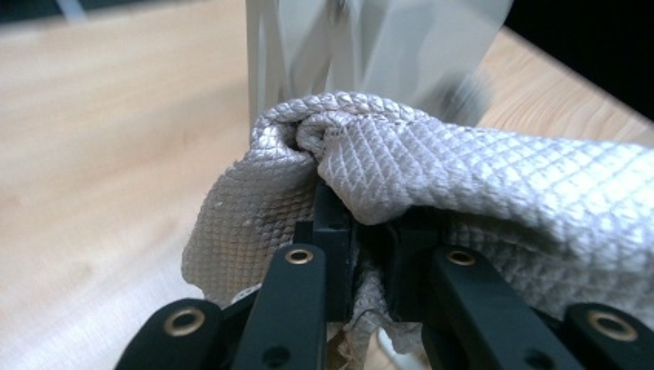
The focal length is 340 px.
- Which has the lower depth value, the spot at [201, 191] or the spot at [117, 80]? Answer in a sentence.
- Of the spot at [117, 80] and the spot at [201, 191], the one nearer the lens is the spot at [201, 191].
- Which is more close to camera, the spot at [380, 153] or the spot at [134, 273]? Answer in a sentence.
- Of the spot at [380, 153] and the spot at [134, 273], the lower depth value goes to the spot at [380, 153].
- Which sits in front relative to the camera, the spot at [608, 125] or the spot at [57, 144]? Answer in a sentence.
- Looking at the spot at [608, 125] and the spot at [57, 144], the camera sits closer to the spot at [57, 144].
